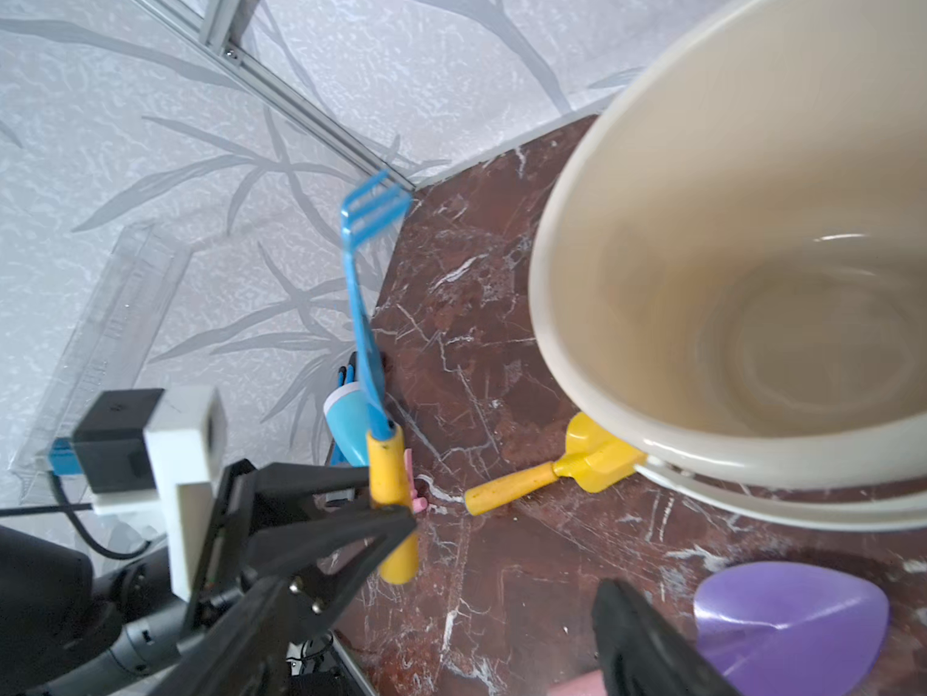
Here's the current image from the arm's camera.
From the tips of the fingers, how far is it to the yellow shovel, in centimetres?
Answer: About 30.5 centimeters
